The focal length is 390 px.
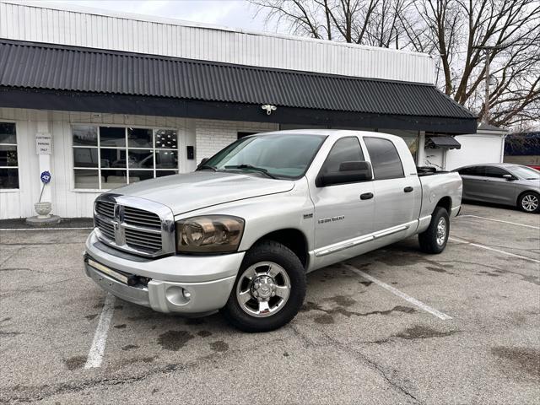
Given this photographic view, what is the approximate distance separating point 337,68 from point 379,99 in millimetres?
1621

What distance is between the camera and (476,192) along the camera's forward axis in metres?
13.5

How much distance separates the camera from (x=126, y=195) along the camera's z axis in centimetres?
343

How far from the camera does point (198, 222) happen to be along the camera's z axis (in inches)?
118

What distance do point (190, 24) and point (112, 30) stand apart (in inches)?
77.8

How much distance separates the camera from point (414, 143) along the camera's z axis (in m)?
13.2

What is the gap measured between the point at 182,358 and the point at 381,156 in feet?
11.1

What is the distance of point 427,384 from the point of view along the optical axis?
2764 mm

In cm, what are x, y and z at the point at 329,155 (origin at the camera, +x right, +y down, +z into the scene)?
(63, -49, 411)

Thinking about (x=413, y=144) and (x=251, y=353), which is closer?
(x=251, y=353)

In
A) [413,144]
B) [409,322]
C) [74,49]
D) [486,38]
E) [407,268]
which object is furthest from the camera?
[486,38]

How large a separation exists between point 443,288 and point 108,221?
3.90m

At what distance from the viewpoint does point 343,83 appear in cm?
1133

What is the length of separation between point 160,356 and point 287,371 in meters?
1.00

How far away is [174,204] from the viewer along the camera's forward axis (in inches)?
121

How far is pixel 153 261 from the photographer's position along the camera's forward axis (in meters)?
3.03

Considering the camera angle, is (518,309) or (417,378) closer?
(417,378)

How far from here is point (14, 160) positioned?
928 cm

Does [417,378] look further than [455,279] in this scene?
No

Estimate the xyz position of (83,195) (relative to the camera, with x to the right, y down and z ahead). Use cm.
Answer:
(-465, -18, 973)

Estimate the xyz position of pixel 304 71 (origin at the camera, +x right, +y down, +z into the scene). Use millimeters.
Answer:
(991, -3803, 11289)

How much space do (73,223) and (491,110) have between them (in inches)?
1214

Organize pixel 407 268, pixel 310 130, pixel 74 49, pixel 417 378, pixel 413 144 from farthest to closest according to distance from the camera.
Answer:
pixel 413 144 → pixel 74 49 → pixel 407 268 → pixel 310 130 → pixel 417 378
